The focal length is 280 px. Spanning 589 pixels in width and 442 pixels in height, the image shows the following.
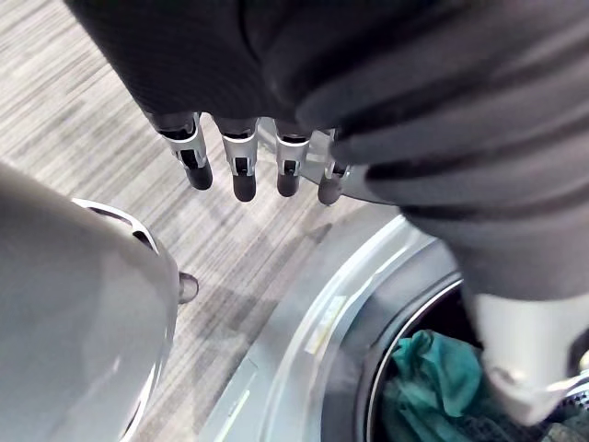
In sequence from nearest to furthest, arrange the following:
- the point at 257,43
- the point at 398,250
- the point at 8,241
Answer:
the point at 257,43 → the point at 8,241 → the point at 398,250

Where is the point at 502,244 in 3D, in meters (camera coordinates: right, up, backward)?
(0.060, -0.004, -0.083)

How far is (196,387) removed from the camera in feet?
1.74

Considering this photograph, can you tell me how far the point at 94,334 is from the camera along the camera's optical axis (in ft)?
0.47

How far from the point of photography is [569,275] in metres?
0.09

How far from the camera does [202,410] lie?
20.66 inches

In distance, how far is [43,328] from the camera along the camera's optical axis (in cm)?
11.9

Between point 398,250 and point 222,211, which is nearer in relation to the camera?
point 398,250

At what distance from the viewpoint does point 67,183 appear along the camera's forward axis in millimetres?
527

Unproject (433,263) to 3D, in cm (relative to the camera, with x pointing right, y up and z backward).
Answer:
(14.8, -3.8, -31.5)

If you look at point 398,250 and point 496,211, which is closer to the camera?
point 496,211

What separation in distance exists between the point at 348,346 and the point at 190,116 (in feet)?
0.92

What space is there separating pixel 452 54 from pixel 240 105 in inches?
2.30

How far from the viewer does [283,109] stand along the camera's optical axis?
0.252 feet

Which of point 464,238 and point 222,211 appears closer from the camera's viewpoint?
point 464,238

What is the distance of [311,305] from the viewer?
380 mm

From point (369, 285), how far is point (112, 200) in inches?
20.15

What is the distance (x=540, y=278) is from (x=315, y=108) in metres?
0.09

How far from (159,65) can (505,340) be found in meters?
0.16

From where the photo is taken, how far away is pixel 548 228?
0.250ft

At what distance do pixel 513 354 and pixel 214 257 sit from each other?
531 mm

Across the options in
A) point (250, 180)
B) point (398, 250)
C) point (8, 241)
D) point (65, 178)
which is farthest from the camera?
point (65, 178)

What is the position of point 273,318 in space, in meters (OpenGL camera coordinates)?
(-0.055, -0.167, -0.530)
